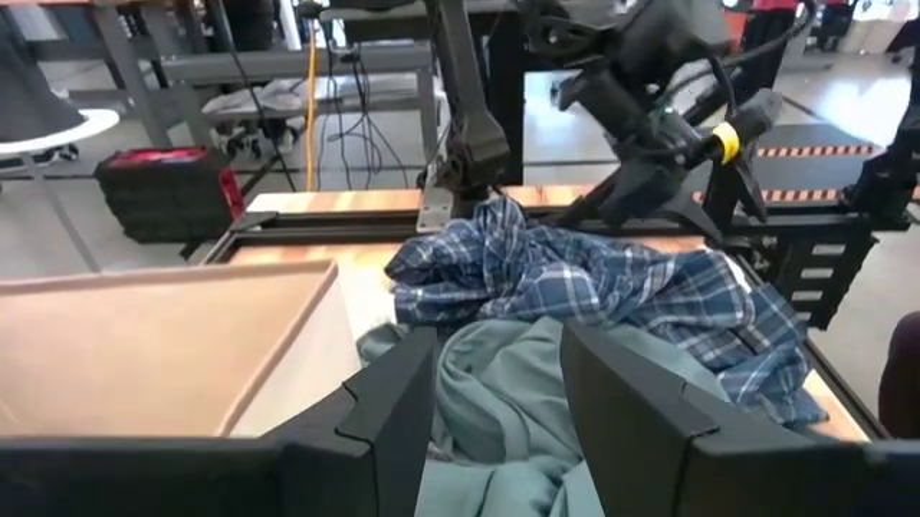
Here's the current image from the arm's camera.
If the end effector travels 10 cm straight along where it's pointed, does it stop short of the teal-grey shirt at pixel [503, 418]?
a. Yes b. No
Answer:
a
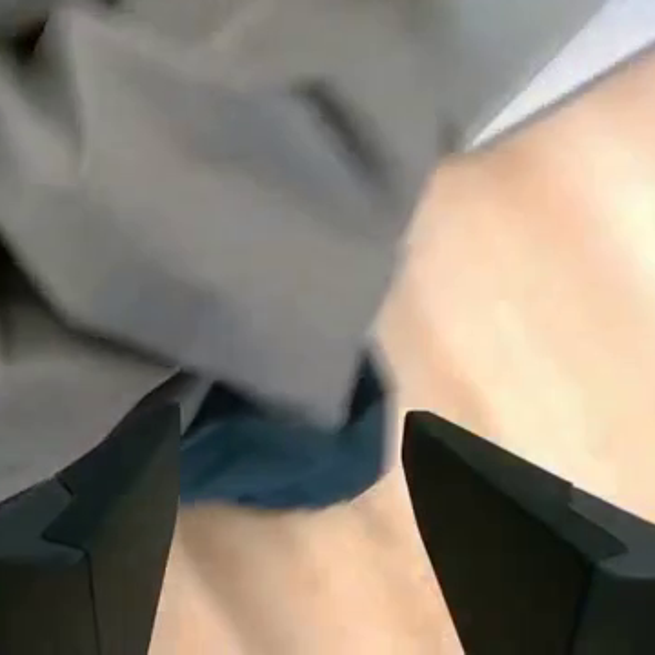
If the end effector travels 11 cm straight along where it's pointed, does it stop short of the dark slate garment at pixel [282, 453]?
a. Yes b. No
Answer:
b
